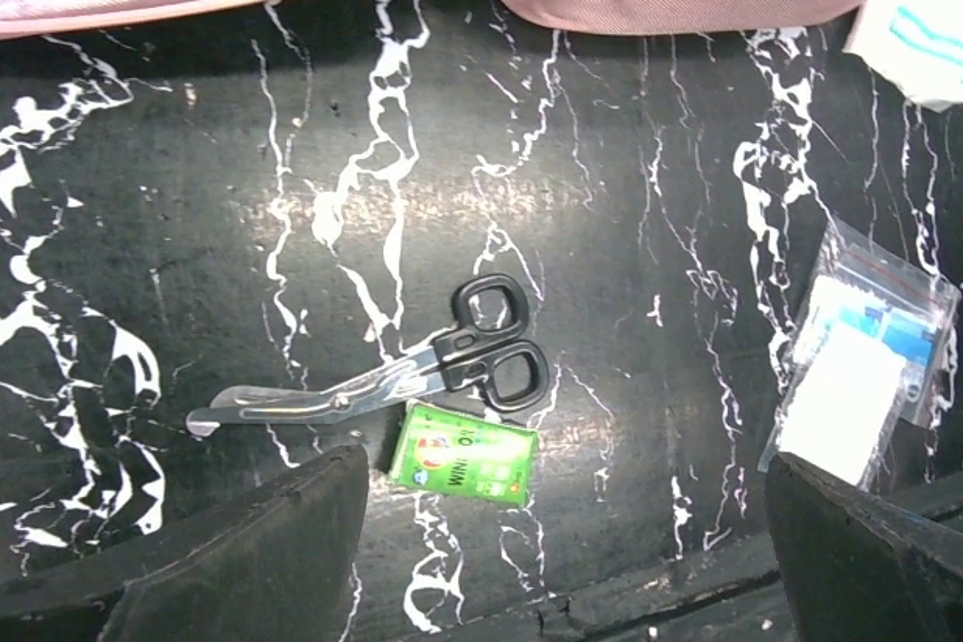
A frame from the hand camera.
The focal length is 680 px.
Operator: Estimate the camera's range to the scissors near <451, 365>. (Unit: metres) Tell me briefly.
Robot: The depth of the scissors near <451, 365> is 0.295 metres.
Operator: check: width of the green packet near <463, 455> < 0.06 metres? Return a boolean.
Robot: True
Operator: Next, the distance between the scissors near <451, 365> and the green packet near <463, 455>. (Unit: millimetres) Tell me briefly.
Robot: The estimated distance from the green packet near <463, 455> to the scissors near <451, 365> is 41 millimetres.
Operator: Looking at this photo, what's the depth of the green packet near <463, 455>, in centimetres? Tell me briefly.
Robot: The distance between the lens and the green packet near <463, 455> is 28.1 centimetres.
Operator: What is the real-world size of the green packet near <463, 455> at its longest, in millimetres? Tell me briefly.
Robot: Physically, the green packet near <463, 455> is about 57 millimetres in length.
